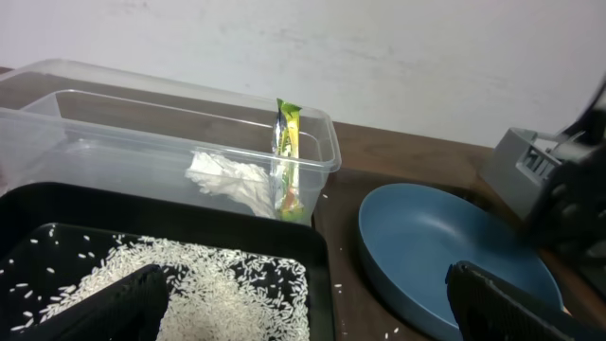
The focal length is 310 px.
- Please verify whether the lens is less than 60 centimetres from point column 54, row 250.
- yes
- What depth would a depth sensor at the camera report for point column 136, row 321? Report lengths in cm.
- about 8.3 centimetres
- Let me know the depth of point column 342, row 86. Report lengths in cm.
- about 59.7 centimetres
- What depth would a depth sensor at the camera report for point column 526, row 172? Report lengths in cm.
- about 49.2 centimetres
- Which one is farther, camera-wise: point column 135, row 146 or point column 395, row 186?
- point column 395, row 186
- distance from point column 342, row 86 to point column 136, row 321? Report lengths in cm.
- about 56.5 centimetres
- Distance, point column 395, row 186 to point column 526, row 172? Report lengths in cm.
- about 27.5 centimetres
